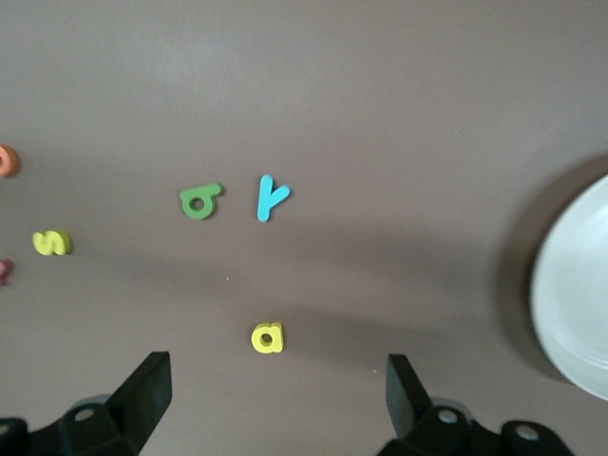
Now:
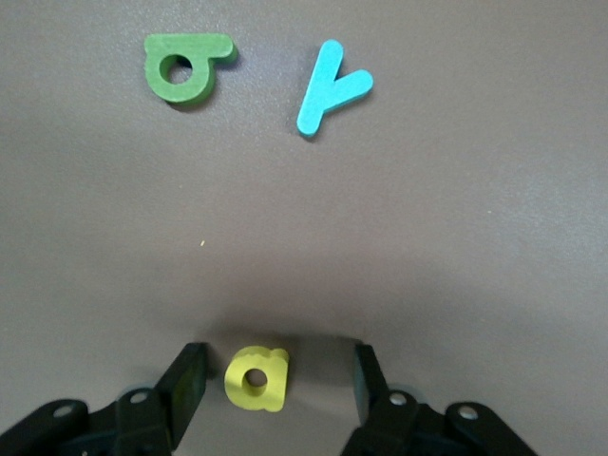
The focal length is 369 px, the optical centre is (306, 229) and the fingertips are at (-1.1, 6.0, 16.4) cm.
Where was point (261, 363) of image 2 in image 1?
[267, 330]
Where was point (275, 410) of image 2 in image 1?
[278, 351]
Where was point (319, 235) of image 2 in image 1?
[280, 264]
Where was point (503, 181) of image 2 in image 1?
[363, 214]
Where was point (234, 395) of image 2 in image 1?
[257, 347]
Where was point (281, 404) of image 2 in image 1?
[281, 348]
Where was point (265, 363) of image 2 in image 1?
[269, 330]
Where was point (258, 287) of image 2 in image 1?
[258, 294]
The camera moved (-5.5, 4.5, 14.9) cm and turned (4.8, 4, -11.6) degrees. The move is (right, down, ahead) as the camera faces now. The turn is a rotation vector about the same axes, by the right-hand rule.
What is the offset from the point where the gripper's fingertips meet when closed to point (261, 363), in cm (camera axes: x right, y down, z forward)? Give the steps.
Same point in image 1: (267, 330)
Lens distortion: small
Corrected for the turn = (267, 330) rotated by (-4.8, -4, 11.6) degrees = (216, 352)
Shift in x = 216 - 261 = -45 px
Pixels from centre = 216 - 306 = -90 px
Depth = (focal length * move right - pixels from centre * move ahead) / shift = (369 * (-5.5) - (-90) * 14.9) / (-45) = (-2029.5 - (-1341)) / (-45) = -688.5 / (-45) = 15.3 cm
Right of the camera = (x - centre x) * depth / focal length = (261 - 306) * 15.3 / 369 = -1.9 cm
Down from the camera = (y - centre y) * depth / focal length = (363 - 229) * 15.3 / 369 = 5.6 cm
From the fingertips = (right, down, depth) - fingertips = (-1.9, 5.6, 15.3) - (-1.1, 6.0, 16.4) = (-0.8, -0.4, -1.1) cm
If I closed now, would that point be between the fingertips? yes
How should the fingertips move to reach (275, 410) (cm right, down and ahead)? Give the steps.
Same point in image 1: (278, 351)
Lens distortion: small
Corrected for the turn = (278, 351) rotated by (-4.8, -4, 11.6) degrees = (222, 376)
Shift in x = 222 - 275 = -53 px
Pixels from centre = 222 - 306 = -84 px
Depth = (focal length * move right - pixels from centre * move ahead) / shift = (369 * (-5.5) - (-84) * 14.9) / (-53) = (-2029.5 - (-1251.6)) / (-53) = -777.9 / (-53) = 14.7 cm
Right of the camera = (x - centre x) * depth / focal length = (275 - 306) * 14.7 / 369 = -1.2 cm
Down from the camera = (y - centre y) * depth / focal length = (410 - 229) * 14.7 / 369 = 7.2 cm
From the fingertips = (right, down, depth) - fingertips = (-1.2, 7.2, 14.7) - (-1.1, 6.0, 16.4) = (-0.1, 1.2, -1.7) cm
If I closed now, would that point be between the fingertips? maybe
